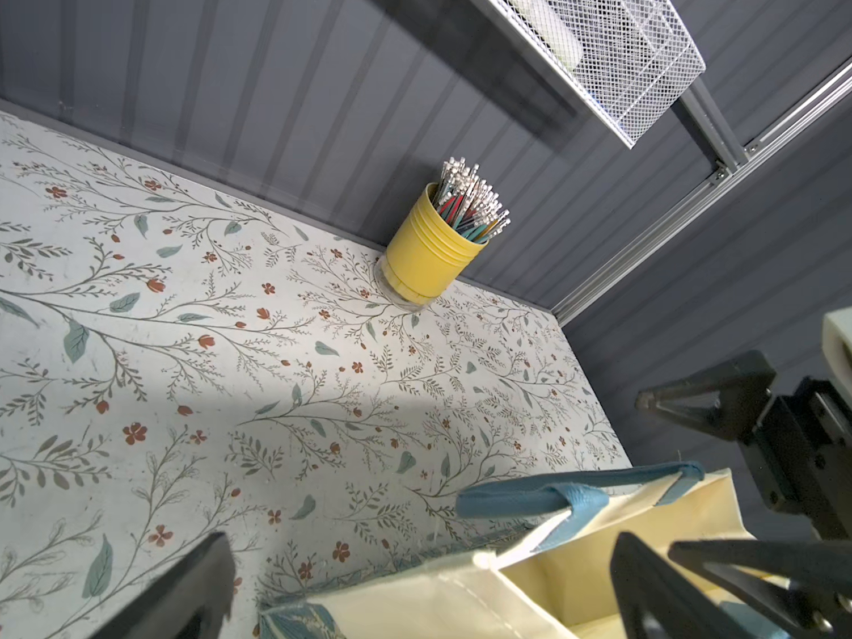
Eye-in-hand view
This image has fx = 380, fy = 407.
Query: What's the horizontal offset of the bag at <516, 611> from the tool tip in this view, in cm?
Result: Right 3.7 centimetres.
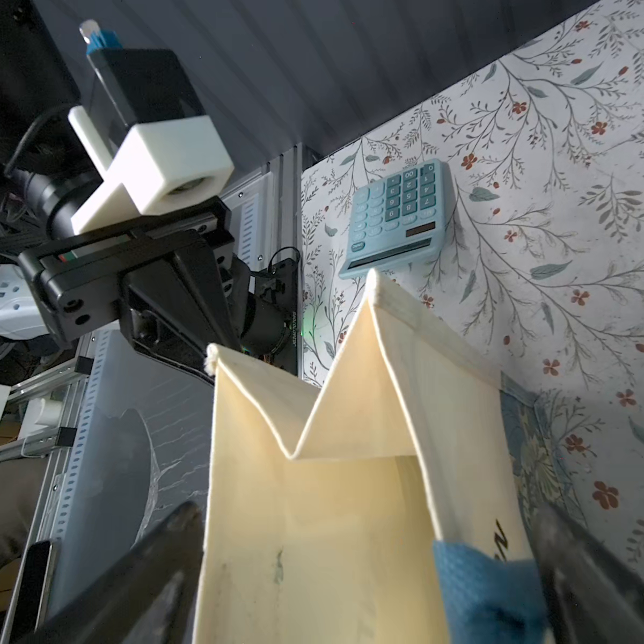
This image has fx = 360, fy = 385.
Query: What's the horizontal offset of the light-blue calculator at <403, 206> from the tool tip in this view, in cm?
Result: Right 3.3 centimetres.
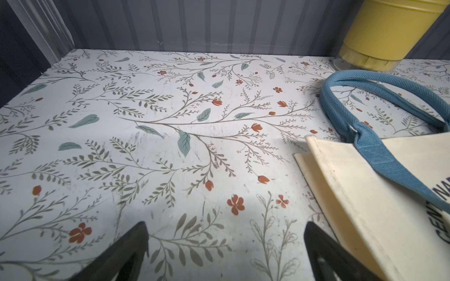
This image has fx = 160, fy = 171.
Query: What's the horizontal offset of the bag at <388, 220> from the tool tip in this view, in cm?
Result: Right 13.6 centimetres.
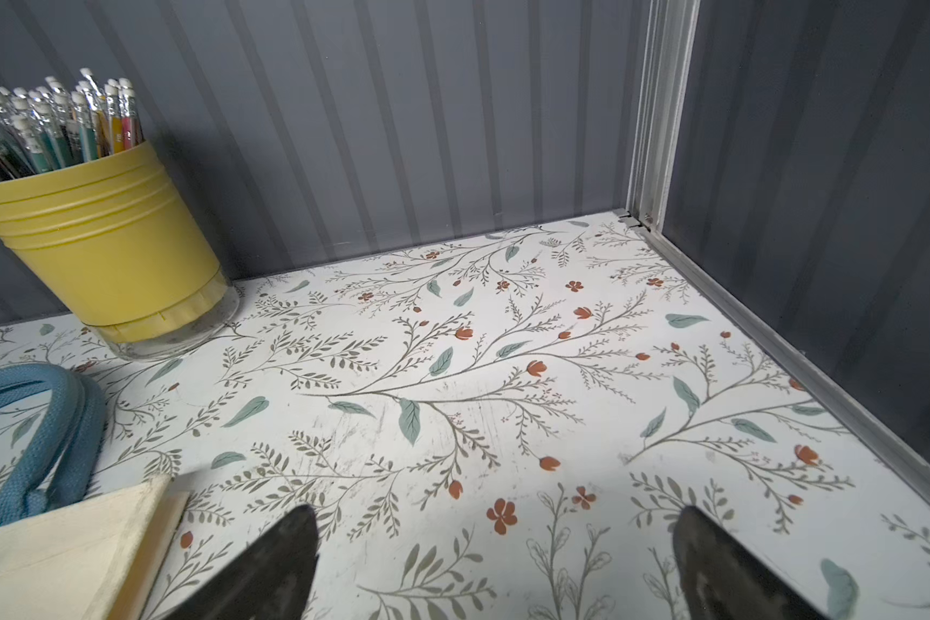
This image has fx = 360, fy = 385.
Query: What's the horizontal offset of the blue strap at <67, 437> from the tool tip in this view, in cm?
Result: Left 29.3 centimetres.
